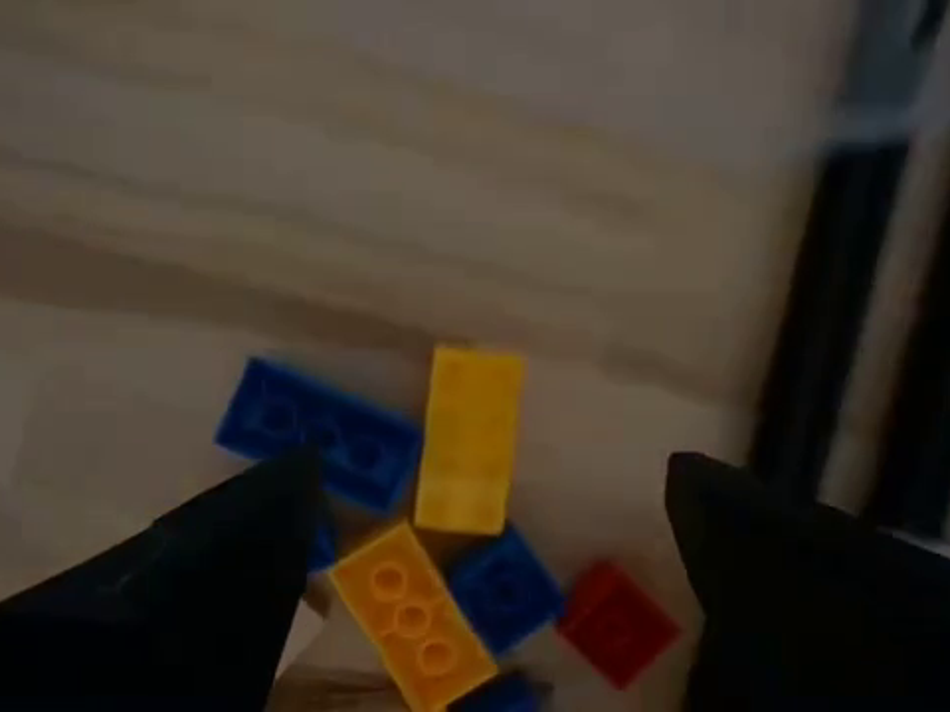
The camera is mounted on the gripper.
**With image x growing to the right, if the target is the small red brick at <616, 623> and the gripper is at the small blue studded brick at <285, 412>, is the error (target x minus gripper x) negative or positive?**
Positive

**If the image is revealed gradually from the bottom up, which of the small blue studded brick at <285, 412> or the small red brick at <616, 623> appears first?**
The small red brick

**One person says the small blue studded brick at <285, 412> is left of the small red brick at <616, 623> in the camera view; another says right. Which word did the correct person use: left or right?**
Left

